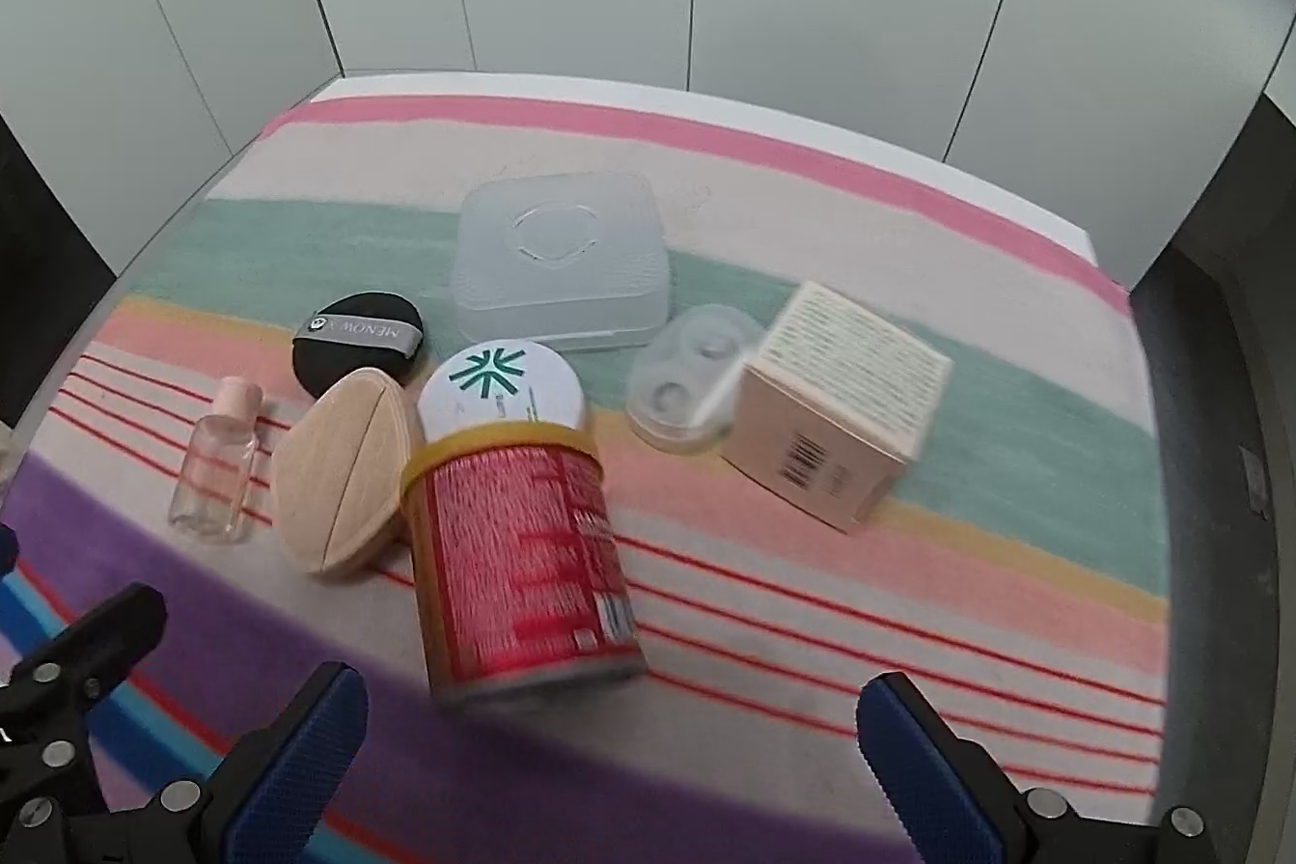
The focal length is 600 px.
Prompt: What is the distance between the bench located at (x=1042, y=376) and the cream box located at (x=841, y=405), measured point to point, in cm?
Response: ~15.0 centimeters

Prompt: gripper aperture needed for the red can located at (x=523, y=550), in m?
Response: Something like 0.049 meters.

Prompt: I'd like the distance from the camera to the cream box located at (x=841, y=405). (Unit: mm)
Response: It's roughly 144 millimeters from the lens.

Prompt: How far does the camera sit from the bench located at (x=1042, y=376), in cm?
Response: Around 20.7 centimeters.

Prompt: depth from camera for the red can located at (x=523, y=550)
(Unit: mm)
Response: 131 millimeters.

